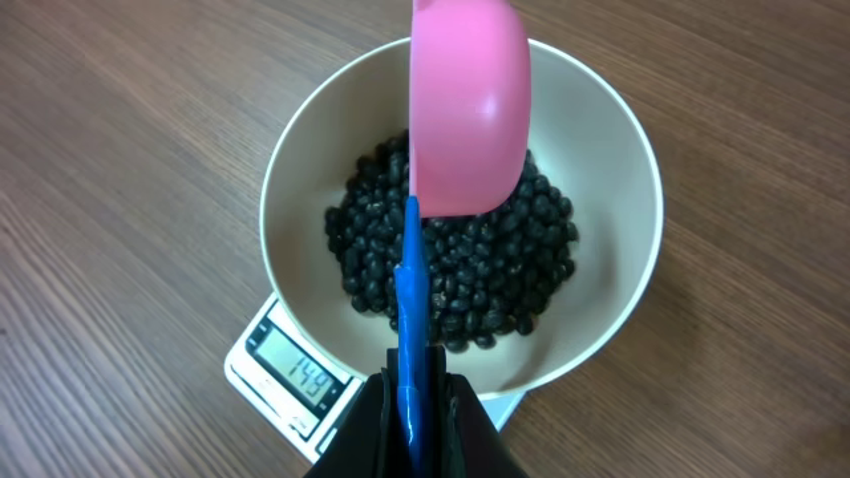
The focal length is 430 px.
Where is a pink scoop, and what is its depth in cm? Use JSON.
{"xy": [470, 65], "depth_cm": 11.5}
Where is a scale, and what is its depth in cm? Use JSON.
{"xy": [287, 379], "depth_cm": 25.2}
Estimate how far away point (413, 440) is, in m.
0.08
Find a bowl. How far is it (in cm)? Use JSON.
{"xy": [589, 144], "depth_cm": 20.8}
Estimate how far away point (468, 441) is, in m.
0.06
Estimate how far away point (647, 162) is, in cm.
17.3
